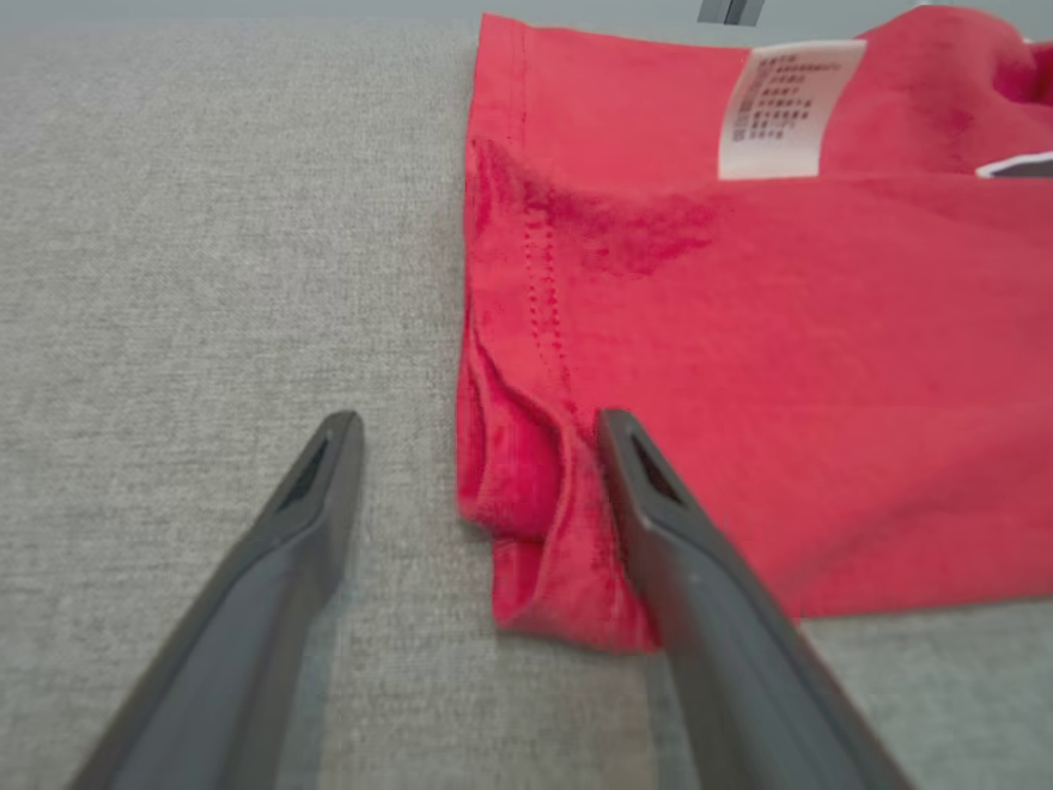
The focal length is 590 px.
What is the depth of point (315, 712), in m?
0.082
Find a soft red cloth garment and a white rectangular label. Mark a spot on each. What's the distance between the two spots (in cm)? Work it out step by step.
Soft red cloth garment: at (921, 342), depth ≈ 11.9 cm
White rectangular label: at (795, 76), depth ≈ 12.4 cm
Gap in the image plane ≈ 6.2 cm
Depth gap = 12.4 − 11.9 = 0.5 cm
Distance = √(gap in the image plane² + depth gap²) = √(6.2² + 0.5²) = 6.2 cm
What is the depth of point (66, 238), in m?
0.142
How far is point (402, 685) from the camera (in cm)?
8.4
